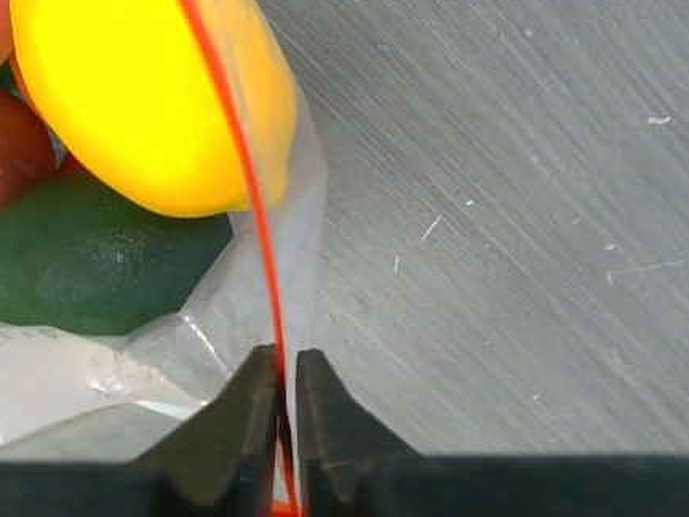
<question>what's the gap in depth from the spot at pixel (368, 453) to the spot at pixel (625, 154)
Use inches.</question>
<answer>11 inches.</answer>
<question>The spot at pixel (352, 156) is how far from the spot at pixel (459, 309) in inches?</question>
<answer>4 inches.</answer>
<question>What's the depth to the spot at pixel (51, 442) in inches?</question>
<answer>13 inches.</answer>
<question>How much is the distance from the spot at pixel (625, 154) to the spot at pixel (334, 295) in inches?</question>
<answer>7 inches.</answer>
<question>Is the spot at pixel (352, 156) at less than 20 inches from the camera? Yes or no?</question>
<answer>Yes.</answer>
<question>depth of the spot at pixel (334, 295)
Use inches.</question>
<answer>14 inches.</answer>
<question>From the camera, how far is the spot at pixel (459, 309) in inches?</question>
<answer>14 inches.</answer>
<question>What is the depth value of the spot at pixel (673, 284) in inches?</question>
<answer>15 inches.</answer>
